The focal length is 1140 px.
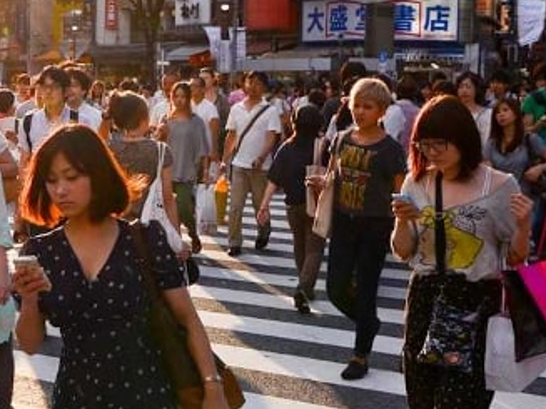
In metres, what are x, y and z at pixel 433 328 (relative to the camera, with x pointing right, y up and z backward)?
(0.62, -0.47, -4.41)

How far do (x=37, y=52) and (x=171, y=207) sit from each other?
65.2 m

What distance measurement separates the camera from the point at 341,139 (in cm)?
709

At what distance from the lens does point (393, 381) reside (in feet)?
23.1

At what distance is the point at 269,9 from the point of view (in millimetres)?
49405

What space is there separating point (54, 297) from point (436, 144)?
180cm

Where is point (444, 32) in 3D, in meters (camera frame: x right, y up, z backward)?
(6.76, 6.77, -44.61)

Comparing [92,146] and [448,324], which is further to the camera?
[448,324]

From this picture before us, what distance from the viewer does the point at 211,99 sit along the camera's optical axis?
14.7 metres

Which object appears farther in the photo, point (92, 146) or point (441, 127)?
point (441, 127)

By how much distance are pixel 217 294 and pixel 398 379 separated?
3.01m

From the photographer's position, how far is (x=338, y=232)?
23.4 ft

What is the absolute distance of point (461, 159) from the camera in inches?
175

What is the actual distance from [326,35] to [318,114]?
3675cm

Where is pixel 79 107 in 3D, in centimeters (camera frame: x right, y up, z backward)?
(-171, 85, -997)

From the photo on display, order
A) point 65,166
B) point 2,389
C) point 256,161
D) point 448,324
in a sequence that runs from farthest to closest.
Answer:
point 256,161 > point 2,389 > point 448,324 > point 65,166

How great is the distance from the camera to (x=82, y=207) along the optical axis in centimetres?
323

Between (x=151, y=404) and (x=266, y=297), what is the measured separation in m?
6.45

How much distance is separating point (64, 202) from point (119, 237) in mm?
200

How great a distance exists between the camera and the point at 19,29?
73205 millimetres

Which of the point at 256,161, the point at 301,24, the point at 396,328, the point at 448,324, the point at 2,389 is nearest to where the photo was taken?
the point at 448,324

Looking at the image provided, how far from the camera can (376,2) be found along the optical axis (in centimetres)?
4048

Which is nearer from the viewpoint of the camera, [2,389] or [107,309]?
[107,309]
